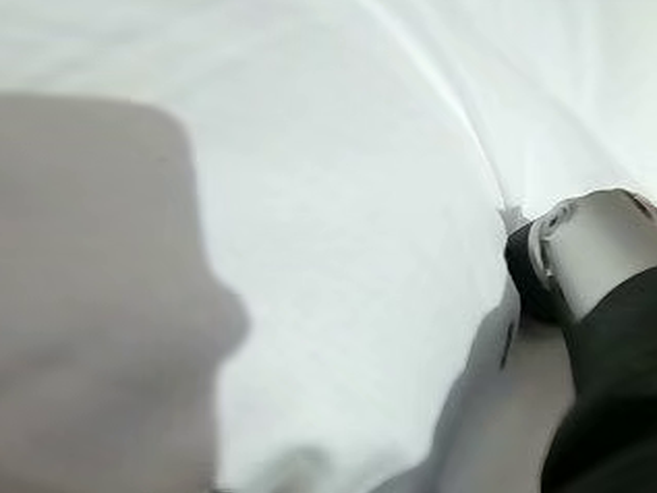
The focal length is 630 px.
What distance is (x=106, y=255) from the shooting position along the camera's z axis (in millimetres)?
163

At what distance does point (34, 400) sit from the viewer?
13.5 centimetres

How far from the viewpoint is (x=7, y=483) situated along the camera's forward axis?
124 millimetres

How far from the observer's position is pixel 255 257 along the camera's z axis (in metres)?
0.164

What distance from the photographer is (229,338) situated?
0.152 metres

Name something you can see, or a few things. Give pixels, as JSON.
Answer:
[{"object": "pillow", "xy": [148, 77]}]

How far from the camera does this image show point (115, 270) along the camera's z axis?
0.530 feet

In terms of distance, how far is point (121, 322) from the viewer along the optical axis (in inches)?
5.96
